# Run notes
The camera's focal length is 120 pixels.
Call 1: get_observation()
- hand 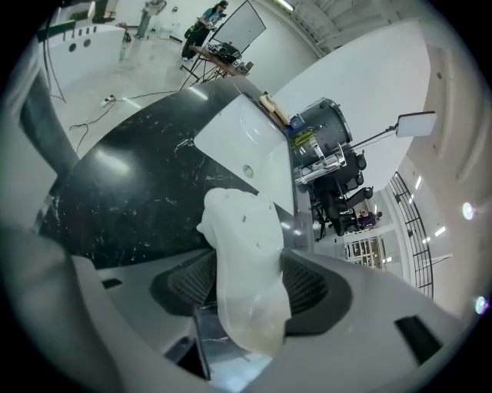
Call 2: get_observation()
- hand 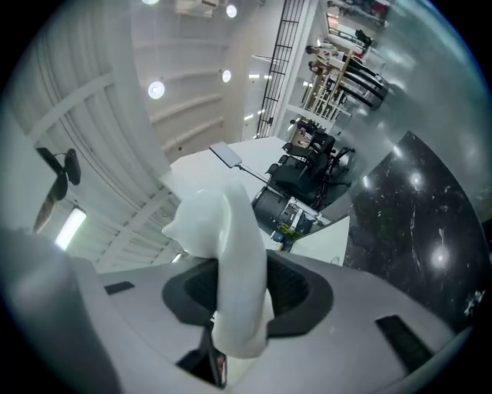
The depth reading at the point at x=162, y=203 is 77.3 inches.
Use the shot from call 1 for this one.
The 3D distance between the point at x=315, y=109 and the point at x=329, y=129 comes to 11.7 inches.
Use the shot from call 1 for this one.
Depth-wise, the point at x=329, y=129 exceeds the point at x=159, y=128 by 38.6 inches.
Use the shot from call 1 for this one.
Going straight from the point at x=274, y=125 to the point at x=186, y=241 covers 23.9 inches.
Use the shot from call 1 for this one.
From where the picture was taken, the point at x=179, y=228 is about 4.4 inches away.
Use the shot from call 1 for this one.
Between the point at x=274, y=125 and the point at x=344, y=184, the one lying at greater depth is the point at x=344, y=184.
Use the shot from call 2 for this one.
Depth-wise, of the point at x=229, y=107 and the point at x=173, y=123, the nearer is the point at x=173, y=123.
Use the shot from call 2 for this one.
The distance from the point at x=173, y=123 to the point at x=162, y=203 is 143.8 inches.
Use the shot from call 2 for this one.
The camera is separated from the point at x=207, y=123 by 197.4 inches.
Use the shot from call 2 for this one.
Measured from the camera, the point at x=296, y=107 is 163.9 inches away.
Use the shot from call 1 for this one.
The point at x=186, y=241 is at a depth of 4.5 inches.
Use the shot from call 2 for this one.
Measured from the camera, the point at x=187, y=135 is 179.2 inches away.
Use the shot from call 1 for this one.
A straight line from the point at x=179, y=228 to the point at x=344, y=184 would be 87.1 inches long.
